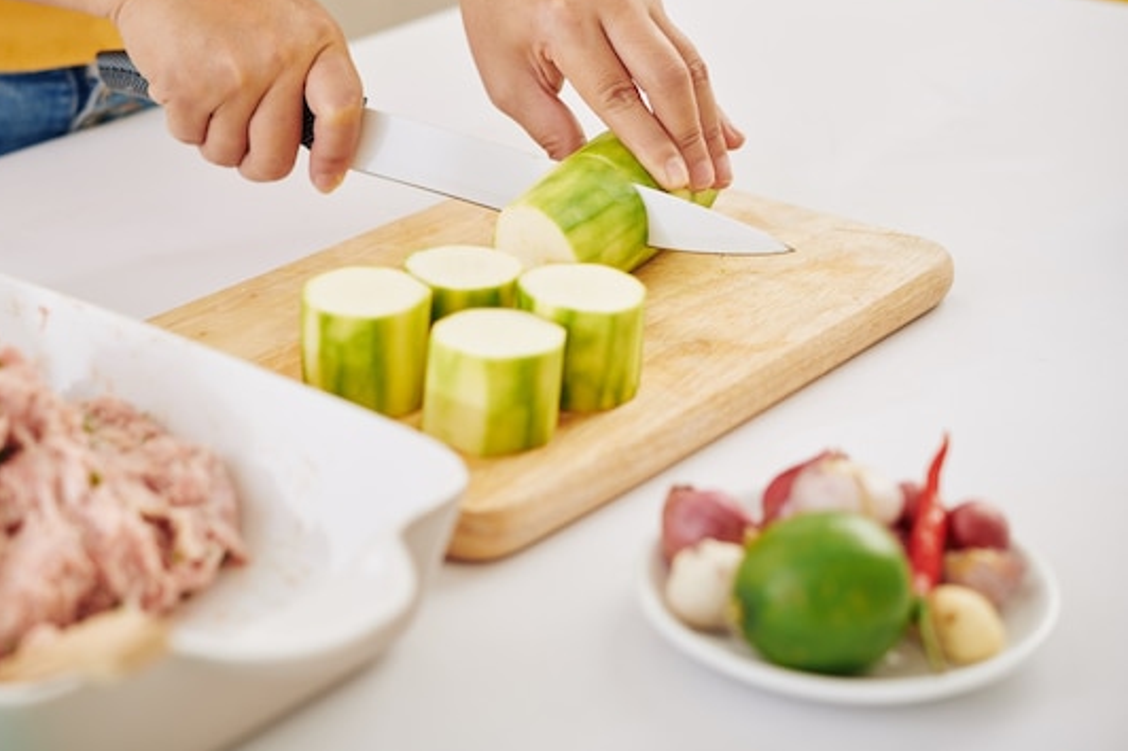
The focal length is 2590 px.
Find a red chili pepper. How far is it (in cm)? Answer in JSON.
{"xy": [929, 529], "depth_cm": 91.0}
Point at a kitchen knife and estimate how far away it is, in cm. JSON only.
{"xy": [486, 172], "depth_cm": 120.9}
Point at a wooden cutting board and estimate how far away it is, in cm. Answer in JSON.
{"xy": [688, 351], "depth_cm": 112.0}
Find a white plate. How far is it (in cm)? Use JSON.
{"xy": [885, 675], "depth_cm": 89.2}
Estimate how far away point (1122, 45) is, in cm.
154.5
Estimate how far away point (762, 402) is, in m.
1.092
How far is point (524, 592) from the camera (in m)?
0.973
